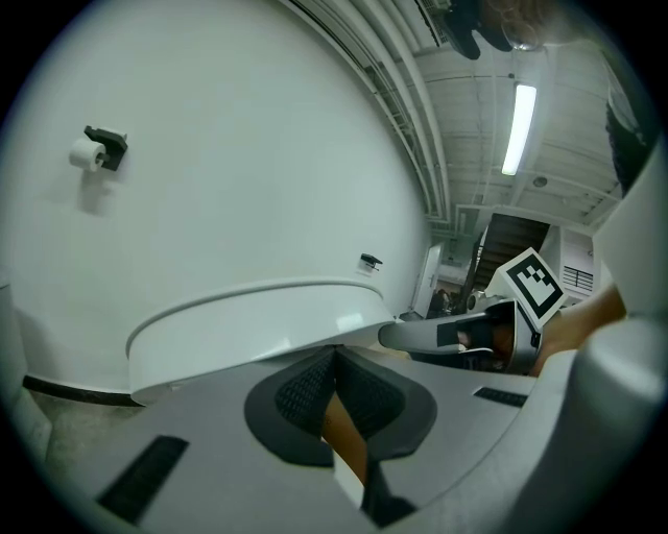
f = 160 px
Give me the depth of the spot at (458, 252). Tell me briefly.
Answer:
The depth of the spot at (458, 252) is 390.7 centimetres.
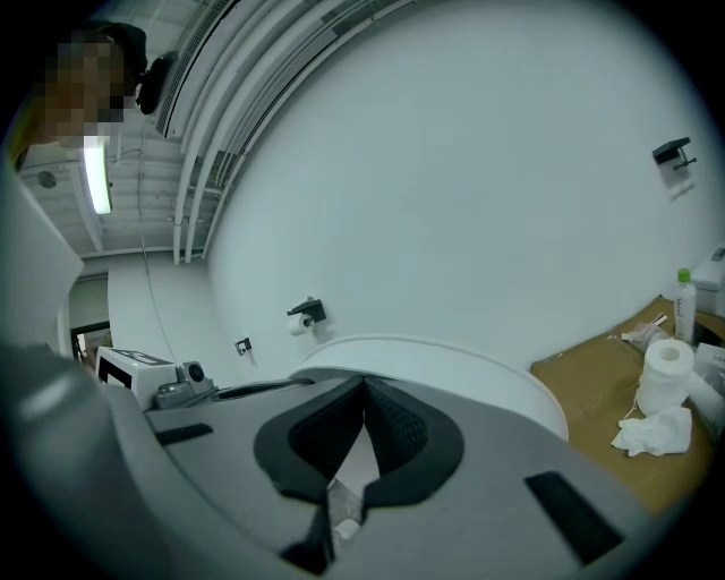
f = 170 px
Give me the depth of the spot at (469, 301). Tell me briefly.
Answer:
The depth of the spot at (469, 301) is 46.7 centimetres.
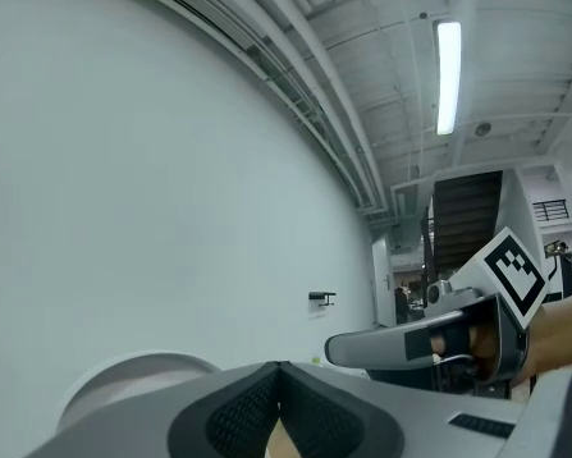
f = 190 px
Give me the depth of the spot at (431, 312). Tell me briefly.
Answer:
The depth of the spot at (431, 312) is 15.7 centimetres.
